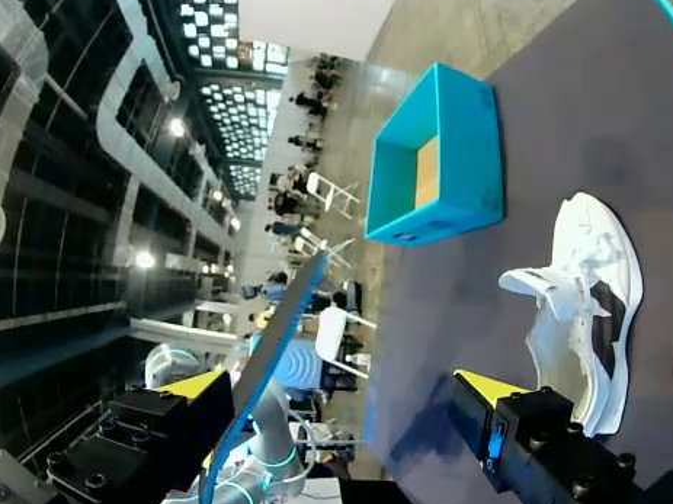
distance camera to the spot at (211,249)	6.99 metres
3D distance between the spot at (285,112) and the spot at (451,446)	7.44 metres
the spot at (285,112) observed depth	6.74 metres
distance camera to the spot at (455,270)	0.60 metres
the spot at (124,336) camera range	5.07 metres
which farther the spot at (441,109) vs the spot at (393,35)	the spot at (393,35)
the spot at (451,446) depth (from camera)	0.48 metres
